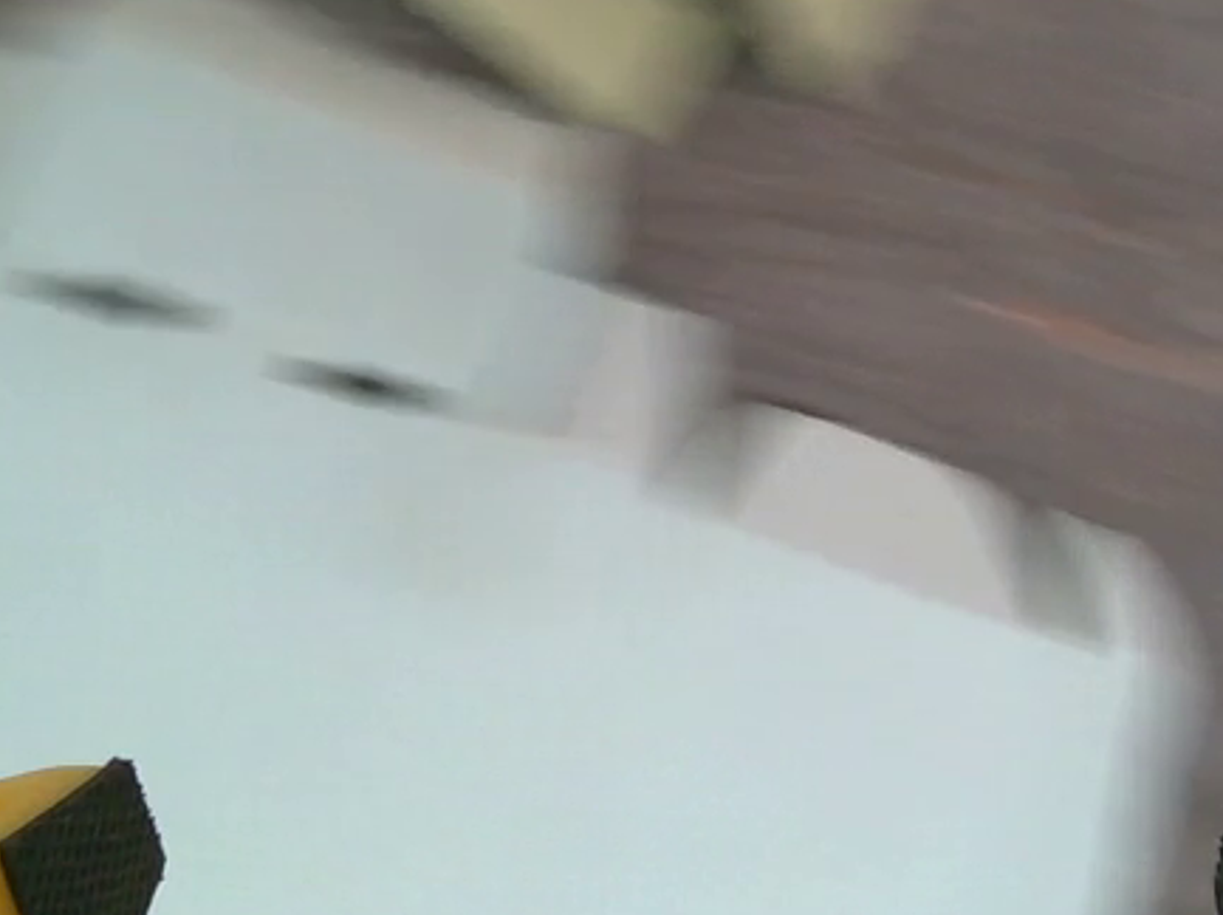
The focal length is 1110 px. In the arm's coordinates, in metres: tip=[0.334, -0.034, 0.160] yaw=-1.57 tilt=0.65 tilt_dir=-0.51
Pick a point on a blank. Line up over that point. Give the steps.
Blank: at (495, 806)
Where the gripper would land: (453, 649)
Gap right in the picture ≈ 0.009 m
Gap up in the picture ≈ -0.034 m
Picture right, in the arm's axes = (cos(yaw), sin(yaw)) = (cos(-1.57), sin(-1.57)) = (0.001, -1.000)
Picture up, in the arm's axes = (-sin(yaw), cos(yaw)) = (1.000, 0.001)
Move = gap right · picture right + gap up · picture up = 0.009 · (0.001, -1.000) + (-0.034) · (1.000, 0.001) = (-0.034, -0.009) m
Goal = tip + move = (0.334, -0.034) + (-0.034, -0.009) = (0.300, -0.043) m
Length of the move = √((-0.034)² + (-0.009)²) = 0.035 m
Already lined up (within 0.02 m)? 0.035 ≥ 0.02, so no
